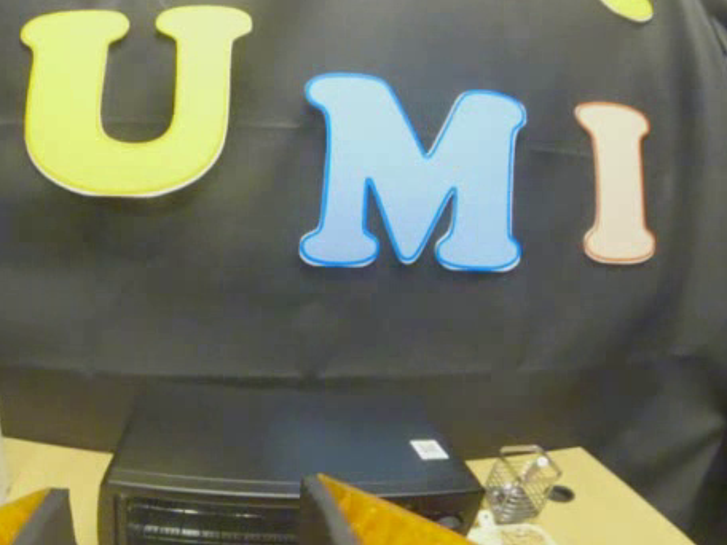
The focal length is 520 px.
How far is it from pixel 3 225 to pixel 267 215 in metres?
0.407

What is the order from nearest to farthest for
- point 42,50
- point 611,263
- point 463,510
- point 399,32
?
point 463,510
point 42,50
point 399,32
point 611,263

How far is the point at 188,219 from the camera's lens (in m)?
0.706

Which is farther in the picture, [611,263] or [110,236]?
[611,263]

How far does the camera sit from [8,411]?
0.668 m

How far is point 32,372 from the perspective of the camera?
2.197ft

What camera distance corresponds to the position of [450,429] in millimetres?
871

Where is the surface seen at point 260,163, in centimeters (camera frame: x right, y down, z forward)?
(-14.5, -18.2, 72.3)

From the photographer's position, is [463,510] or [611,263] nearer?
[463,510]

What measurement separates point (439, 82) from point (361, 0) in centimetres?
19.3

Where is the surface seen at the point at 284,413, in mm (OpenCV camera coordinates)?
(-85, 188, 577)

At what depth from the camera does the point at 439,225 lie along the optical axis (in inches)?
32.01

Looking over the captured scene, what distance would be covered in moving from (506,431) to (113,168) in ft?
2.792

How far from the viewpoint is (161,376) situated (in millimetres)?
733

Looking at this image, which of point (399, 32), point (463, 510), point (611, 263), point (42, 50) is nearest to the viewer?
point (463, 510)

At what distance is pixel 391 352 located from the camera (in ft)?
2.677

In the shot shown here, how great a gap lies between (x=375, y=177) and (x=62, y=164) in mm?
470

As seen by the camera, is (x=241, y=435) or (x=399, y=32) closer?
(x=241, y=435)

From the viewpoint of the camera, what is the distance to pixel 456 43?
777mm

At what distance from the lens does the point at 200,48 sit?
0.669 m

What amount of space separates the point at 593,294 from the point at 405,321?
0.375 metres

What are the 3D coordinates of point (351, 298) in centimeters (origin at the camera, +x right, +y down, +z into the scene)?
(-1.7, 4.5, 78.5)

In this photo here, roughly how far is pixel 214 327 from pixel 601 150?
30.25 inches
